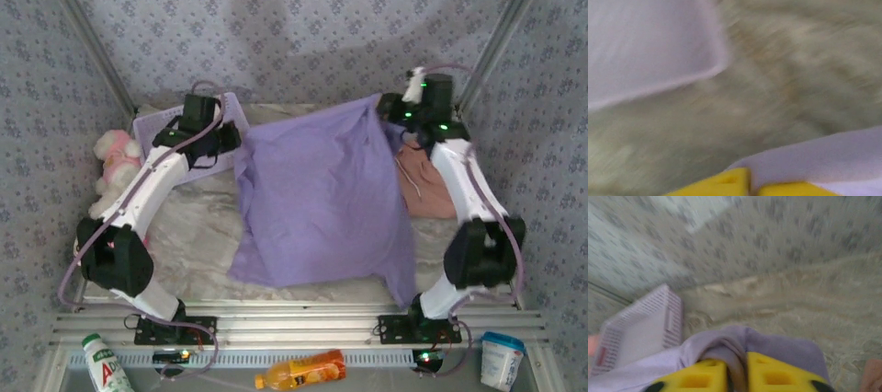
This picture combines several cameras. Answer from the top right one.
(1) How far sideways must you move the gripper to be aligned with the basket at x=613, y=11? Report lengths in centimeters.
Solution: left by 15.1
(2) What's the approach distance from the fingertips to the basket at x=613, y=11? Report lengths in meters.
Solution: 0.217
